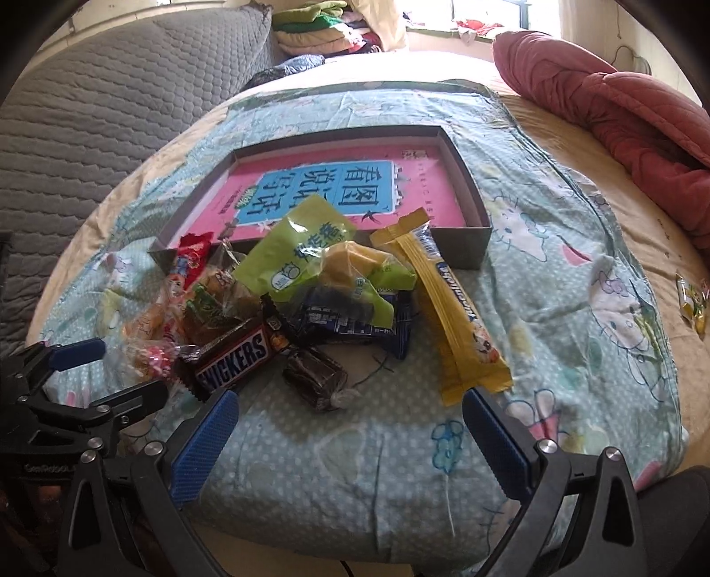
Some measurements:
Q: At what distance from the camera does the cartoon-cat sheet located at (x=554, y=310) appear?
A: Looks like 15 centimetres.
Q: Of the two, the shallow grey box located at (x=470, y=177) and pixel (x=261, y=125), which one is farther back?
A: Looks like pixel (x=261, y=125).
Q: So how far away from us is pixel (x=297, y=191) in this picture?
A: I'd say 27 centimetres.
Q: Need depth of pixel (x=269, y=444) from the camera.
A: 13 centimetres from the camera.
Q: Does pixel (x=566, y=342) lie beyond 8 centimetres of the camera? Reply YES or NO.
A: YES.
